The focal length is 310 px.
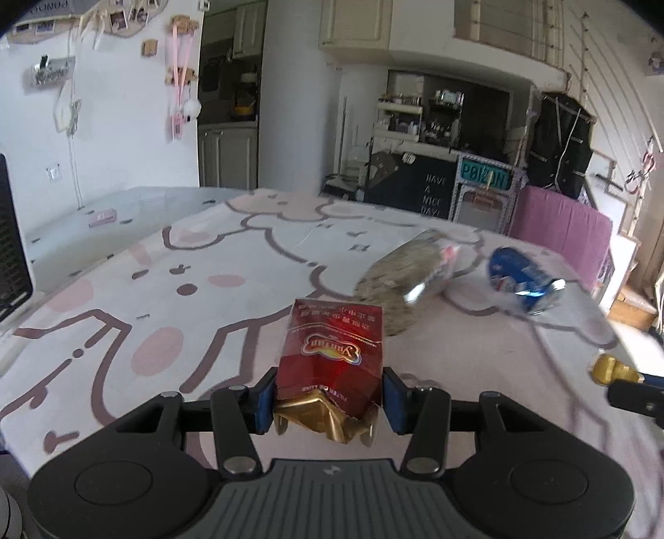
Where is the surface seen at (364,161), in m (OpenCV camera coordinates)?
(0.278, -1.135, 2.327)

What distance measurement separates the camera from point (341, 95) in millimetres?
2101

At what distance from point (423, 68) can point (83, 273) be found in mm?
2443

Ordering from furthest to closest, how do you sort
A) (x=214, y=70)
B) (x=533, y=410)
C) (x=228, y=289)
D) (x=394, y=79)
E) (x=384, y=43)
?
1. (x=214, y=70)
2. (x=394, y=79)
3. (x=384, y=43)
4. (x=228, y=289)
5. (x=533, y=410)

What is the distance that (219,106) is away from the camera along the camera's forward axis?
2.337 meters

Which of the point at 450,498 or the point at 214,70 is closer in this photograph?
the point at 450,498

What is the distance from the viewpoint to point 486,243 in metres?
0.539

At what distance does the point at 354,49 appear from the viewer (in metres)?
1.562

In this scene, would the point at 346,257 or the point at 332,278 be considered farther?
the point at 346,257

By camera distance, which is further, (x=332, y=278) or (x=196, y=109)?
(x=196, y=109)

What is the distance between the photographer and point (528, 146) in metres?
1.477

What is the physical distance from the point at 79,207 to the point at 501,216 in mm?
2211

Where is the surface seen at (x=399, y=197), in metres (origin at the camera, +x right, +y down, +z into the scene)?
(0.488, -0.735, 2.072)

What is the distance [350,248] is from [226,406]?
395 mm

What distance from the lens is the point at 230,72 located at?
6.474ft

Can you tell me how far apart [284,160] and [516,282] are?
7.014ft

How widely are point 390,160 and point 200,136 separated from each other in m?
1.577

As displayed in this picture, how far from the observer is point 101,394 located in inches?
7.61

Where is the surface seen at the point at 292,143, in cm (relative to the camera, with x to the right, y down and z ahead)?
(-27.5, -114.9, 204.2)

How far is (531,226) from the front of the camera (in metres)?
1.571

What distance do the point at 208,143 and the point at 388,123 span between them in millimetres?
1450

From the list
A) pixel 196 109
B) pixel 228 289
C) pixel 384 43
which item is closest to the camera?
pixel 228 289

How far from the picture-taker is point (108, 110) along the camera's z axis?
2.105ft
